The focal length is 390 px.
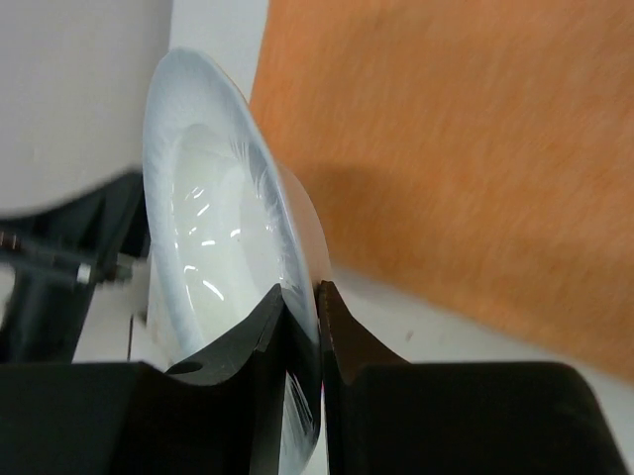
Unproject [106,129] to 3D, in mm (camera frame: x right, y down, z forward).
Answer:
(-349, -183, 638)

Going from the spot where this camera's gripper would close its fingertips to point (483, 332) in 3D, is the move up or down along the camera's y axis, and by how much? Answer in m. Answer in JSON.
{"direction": "down", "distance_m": 0.032}

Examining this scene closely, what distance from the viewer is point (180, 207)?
229 mm

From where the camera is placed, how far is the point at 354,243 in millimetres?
277

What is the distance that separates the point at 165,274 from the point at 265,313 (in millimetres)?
163

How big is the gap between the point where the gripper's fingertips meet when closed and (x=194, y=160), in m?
0.10

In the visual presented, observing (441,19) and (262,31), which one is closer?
(441,19)

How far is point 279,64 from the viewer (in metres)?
0.34

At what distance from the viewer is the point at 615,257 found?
161mm

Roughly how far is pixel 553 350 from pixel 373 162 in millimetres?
153

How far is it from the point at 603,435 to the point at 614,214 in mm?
168

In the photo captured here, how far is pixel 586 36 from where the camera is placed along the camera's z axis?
173 millimetres

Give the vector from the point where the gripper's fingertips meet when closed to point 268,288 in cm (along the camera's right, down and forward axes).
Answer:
(-2.0, 0.5, 5.0)

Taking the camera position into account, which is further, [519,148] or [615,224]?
[519,148]

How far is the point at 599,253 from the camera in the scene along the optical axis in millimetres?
165

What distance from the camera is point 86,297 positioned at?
32.0cm

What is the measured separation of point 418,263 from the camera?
236 mm

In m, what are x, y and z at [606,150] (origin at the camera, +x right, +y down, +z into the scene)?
(0.123, -0.038, 0.165)

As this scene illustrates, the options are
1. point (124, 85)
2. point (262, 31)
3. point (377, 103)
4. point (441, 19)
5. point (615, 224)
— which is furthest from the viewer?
point (124, 85)

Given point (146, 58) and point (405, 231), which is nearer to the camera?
point (405, 231)

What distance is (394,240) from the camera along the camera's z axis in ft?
0.82

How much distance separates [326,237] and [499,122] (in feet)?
0.47

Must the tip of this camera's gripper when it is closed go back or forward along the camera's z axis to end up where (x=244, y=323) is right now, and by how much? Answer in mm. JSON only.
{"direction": "back", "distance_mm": 47}

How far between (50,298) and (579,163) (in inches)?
14.06

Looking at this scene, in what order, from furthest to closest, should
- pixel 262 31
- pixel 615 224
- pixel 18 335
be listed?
pixel 262 31, pixel 18 335, pixel 615 224

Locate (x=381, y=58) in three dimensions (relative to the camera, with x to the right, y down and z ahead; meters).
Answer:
(0.043, -0.124, 0.266)

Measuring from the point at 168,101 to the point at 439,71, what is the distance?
15.5 cm
